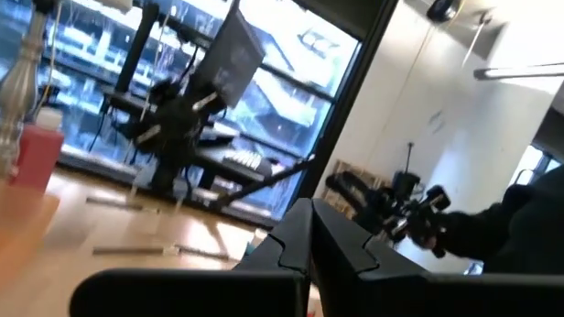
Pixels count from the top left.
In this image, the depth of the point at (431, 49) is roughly three hundred forty-seven centimetres.
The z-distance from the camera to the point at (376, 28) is seventy-seven centimetres.
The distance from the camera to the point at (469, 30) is three hundred forty-six centimetres.
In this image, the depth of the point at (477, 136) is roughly three hundred twenty-four centimetres.
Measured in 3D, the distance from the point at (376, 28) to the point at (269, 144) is two hundred eighty-five centimetres.
